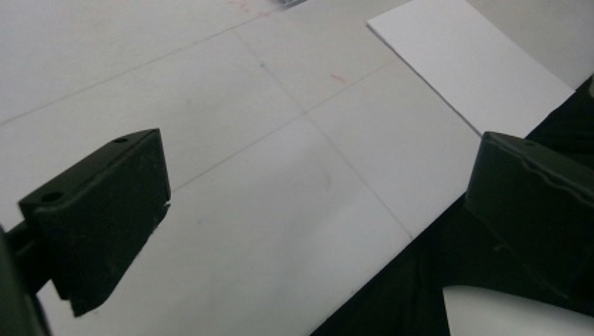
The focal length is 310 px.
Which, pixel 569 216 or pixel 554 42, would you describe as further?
pixel 554 42

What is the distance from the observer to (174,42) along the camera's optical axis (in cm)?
22.0

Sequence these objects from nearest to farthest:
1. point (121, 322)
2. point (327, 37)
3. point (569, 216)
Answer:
1. point (569, 216)
2. point (121, 322)
3. point (327, 37)

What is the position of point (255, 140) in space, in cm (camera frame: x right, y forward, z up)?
(-2.7, 19.6, 1.8)

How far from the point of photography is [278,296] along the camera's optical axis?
0.16m

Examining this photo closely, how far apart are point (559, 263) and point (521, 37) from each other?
294 millimetres

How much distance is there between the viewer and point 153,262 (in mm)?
159

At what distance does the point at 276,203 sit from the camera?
0.18 meters

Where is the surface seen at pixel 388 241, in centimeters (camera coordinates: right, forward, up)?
(5.5, 18.1, -4.4)

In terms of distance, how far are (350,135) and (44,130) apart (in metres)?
0.19

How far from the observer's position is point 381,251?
7.00 inches

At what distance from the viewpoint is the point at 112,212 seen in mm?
66

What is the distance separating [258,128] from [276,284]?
0.320ft

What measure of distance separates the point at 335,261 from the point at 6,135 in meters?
0.20

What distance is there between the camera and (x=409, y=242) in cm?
18.2

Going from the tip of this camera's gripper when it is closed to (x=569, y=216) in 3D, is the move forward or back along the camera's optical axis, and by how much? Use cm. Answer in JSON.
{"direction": "back", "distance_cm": 4.7}

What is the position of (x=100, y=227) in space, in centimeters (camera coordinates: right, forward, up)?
(-4.1, 6.3, -1.2)

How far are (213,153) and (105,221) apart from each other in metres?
0.13

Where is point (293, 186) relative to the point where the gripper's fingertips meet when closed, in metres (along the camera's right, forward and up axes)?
(-0.007, 0.079, -0.016)

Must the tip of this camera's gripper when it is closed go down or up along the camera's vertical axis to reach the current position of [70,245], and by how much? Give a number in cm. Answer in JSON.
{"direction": "down", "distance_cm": 1.9}

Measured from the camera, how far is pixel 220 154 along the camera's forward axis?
0.19m

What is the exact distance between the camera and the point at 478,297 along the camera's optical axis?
6.89 inches

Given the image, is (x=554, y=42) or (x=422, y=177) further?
(x=554, y=42)

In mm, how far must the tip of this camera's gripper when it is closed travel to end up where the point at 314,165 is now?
87

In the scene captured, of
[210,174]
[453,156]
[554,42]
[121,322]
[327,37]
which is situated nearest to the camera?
[121,322]

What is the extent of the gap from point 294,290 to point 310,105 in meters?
0.12

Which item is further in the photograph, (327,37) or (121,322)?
(327,37)
